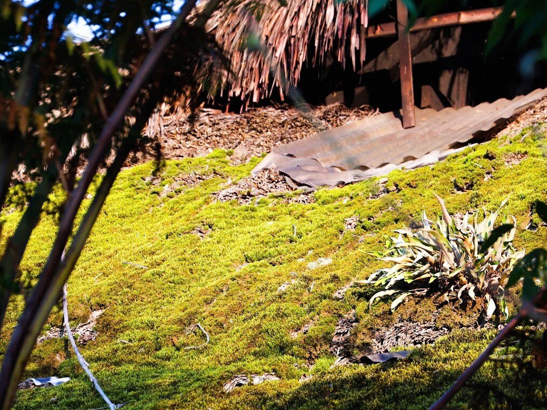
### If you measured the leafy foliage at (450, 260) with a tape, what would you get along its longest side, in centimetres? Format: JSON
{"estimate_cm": 63.1}

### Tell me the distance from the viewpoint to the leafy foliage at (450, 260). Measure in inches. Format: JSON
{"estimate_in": 154.1}

